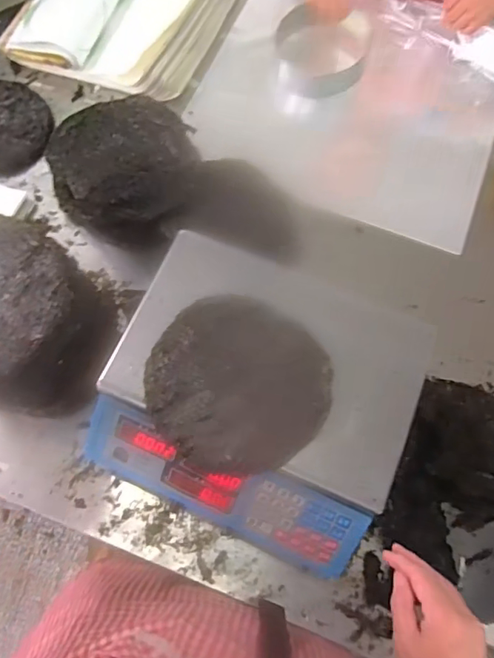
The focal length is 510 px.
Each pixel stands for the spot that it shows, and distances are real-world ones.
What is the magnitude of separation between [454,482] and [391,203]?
764 mm

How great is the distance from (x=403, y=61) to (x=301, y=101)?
24.2cm

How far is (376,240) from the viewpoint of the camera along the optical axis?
2.684 feet

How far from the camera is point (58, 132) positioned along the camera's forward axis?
2.748 feet

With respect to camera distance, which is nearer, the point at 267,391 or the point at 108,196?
the point at 267,391

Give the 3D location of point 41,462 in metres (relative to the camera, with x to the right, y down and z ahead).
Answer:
(-0.296, 0.191, 0.706)

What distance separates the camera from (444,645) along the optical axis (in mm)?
396

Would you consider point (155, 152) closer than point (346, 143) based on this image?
Yes

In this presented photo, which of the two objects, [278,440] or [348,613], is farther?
[348,613]

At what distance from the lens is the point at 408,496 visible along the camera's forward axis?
71.2cm

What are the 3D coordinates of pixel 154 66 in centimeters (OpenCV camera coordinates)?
(-16.6, -46.7, 89.8)

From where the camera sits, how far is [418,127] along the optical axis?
1.16 meters

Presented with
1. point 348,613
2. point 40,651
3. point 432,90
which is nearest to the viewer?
point 40,651

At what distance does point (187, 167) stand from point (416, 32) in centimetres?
60.5

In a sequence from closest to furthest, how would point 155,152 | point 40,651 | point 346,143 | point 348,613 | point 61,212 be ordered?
point 40,651 < point 348,613 < point 155,152 < point 61,212 < point 346,143

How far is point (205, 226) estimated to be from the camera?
2.617 feet

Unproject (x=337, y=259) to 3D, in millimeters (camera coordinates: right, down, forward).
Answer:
(143, -112, 830)

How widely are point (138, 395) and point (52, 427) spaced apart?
0.776 ft

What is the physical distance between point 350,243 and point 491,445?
1.187 feet

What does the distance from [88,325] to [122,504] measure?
25.7 centimetres

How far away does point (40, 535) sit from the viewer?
4.056 ft

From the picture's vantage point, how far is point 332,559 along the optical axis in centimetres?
57.1

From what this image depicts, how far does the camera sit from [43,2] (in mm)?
976
